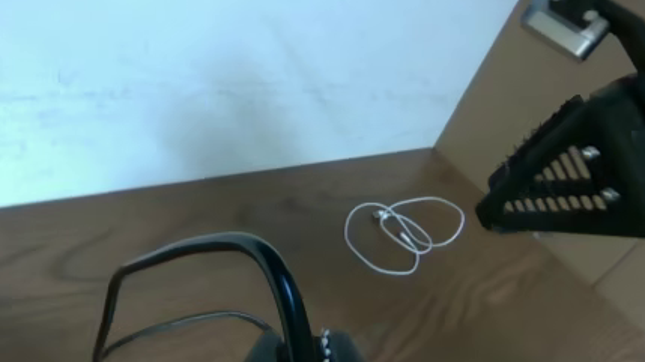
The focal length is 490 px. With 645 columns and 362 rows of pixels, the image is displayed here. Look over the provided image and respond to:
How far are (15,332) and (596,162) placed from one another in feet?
1.546

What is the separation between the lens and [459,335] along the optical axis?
0.651 metres

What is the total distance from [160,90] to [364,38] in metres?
0.313

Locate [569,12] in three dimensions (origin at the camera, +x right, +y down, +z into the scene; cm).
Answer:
(12.4, -8.5, 25.0)

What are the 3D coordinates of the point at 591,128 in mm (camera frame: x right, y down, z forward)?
(119, -23, 220)

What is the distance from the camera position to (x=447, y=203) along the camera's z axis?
3.008 feet

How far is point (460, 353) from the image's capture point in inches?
24.70

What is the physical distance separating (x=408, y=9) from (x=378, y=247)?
357 mm

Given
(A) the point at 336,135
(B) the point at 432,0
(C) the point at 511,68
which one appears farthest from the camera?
(C) the point at 511,68

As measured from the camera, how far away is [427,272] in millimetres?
733

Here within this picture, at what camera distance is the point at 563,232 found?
0.785ft

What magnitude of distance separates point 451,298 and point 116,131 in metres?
0.503

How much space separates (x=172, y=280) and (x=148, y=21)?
279mm

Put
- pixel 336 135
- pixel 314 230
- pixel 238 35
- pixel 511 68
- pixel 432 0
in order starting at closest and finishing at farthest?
pixel 238 35, pixel 314 230, pixel 432 0, pixel 336 135, pixel 511 68

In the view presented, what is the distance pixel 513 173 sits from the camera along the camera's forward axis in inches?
9.60

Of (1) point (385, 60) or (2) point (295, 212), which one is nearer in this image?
(2) point (295, 212)

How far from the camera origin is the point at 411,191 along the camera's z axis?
0.903 m

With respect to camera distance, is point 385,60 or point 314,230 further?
point 385,60

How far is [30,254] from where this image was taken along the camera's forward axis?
0.495 meters

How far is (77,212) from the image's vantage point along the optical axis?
1.841ft

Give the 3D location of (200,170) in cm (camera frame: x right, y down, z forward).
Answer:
(-17.2, -1.5, 68.5)

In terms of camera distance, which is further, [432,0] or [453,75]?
[453,75]

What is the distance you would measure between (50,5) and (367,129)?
56.6 centimetres
